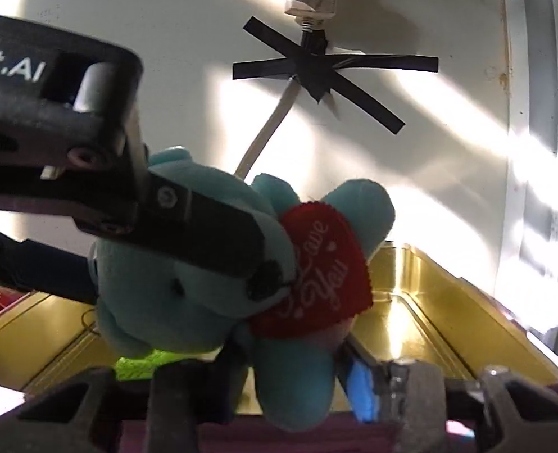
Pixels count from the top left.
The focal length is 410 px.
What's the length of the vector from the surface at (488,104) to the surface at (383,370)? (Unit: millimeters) 472
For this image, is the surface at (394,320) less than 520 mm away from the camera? yes
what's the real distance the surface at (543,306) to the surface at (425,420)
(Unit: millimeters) 497
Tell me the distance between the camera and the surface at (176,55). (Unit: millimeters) 432
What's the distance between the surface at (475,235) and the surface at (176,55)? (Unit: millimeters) 421
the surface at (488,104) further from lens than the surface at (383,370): yes
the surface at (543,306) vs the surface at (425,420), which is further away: surface at (543,306)
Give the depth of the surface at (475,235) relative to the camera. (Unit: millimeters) 493
